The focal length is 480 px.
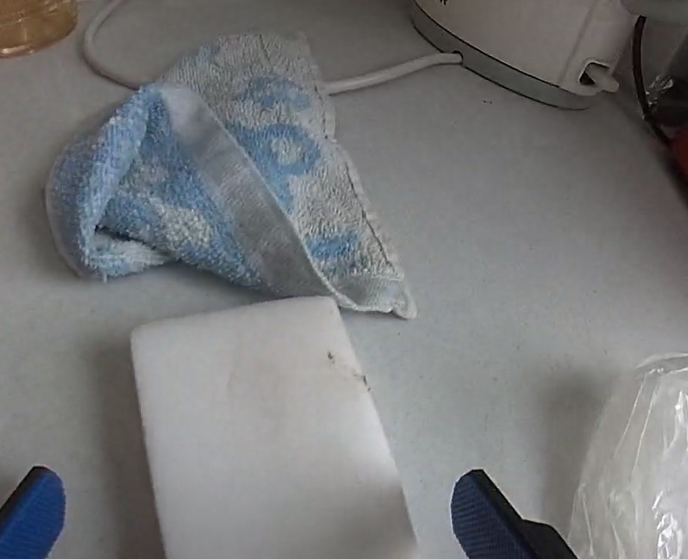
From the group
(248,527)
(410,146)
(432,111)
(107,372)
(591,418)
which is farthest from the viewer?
(432,111)

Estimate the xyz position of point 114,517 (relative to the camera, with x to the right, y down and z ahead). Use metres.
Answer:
(-0.060, 0.063, 0.107)

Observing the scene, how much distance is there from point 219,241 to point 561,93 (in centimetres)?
23.0

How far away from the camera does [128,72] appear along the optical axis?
213 mm

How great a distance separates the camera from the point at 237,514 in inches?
3.86

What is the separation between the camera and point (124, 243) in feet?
0.462

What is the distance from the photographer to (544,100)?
0.262 metres

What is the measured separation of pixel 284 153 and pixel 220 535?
0.422 ft

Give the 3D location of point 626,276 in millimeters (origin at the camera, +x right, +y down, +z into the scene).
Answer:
(135, -6, 200)

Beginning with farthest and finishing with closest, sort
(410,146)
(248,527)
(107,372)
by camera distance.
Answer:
(410,146)
(107,372)
(248,527)

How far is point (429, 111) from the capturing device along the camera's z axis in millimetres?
233

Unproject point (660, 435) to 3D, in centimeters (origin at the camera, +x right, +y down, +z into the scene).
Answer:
(12.8, 5.4, 15.2)

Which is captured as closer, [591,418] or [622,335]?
[591,418]

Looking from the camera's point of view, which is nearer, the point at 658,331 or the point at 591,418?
the point at 591,418

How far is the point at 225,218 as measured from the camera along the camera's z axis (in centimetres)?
14.6

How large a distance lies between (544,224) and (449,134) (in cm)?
6.2

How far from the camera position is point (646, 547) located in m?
0.131

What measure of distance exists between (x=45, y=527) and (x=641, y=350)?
0.220m

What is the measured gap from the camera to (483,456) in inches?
5.46

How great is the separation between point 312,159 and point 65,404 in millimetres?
121

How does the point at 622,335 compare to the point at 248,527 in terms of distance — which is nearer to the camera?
the point at 248,527

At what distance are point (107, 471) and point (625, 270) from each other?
8.91 inches

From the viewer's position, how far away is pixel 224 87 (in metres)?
0.186
